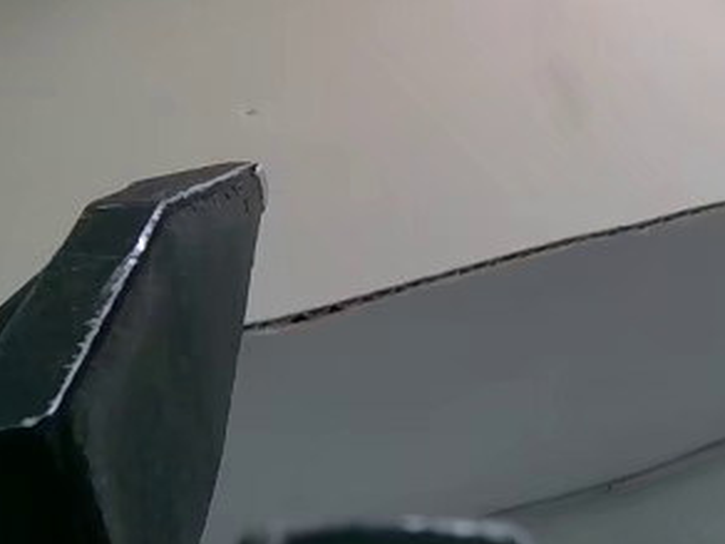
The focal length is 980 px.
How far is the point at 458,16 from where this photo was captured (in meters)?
0.270

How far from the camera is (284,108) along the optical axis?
0.252 meters

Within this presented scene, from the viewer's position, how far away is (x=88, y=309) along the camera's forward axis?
7.0 cm

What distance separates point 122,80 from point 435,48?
0.081 metres

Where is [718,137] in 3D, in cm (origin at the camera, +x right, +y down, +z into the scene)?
(9.3, -3.5, 24.6)

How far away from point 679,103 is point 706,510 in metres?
0.108

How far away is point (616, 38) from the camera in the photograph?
0.874 feet

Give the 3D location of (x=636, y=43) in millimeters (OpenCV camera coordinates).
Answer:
(77, -64, 265)

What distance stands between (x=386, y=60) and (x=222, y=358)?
0.592 ft

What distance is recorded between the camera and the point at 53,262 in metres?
0.076

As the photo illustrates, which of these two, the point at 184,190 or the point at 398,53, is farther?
the point at 398,53

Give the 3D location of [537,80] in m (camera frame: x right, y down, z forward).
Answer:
(0.047, -0.051, 0.257)

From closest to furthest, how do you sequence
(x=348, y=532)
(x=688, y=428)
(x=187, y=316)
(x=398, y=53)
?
1. (x=348, y=532)
2. (x=187, y=316)
3. (x=688, y=428)
4. (x=398, y=53)

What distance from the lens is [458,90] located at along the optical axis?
255 mm

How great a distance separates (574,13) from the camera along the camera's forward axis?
10.68 inches

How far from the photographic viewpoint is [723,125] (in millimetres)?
248

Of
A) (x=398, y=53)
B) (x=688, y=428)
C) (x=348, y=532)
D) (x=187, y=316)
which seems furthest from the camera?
(x=398, y=53)

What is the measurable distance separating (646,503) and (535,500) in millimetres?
27

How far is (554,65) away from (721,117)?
0.153 ft

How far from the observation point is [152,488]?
0.074 meters

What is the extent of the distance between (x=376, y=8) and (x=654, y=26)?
7.9 cm

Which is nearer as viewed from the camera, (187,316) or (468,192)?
(187,316)

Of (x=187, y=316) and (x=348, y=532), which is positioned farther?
(x=187, y=316)
